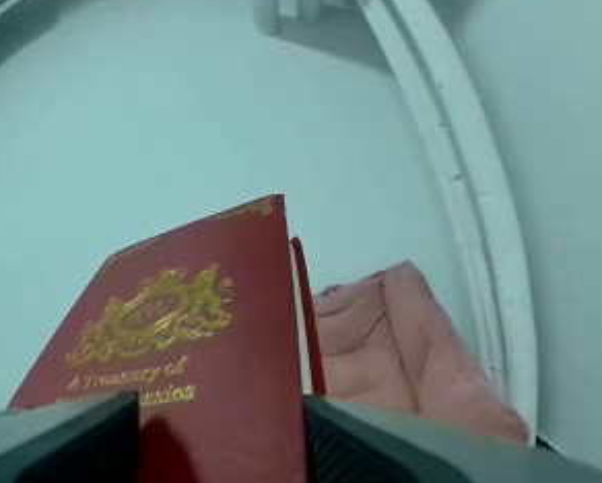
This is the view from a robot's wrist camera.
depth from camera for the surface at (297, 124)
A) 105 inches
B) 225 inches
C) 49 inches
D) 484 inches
C
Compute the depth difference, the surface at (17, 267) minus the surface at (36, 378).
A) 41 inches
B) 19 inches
A
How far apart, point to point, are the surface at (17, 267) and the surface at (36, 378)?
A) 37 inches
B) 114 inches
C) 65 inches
C
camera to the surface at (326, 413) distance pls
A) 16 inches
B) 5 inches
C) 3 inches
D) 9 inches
C
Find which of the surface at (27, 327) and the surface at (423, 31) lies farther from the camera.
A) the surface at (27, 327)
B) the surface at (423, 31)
A
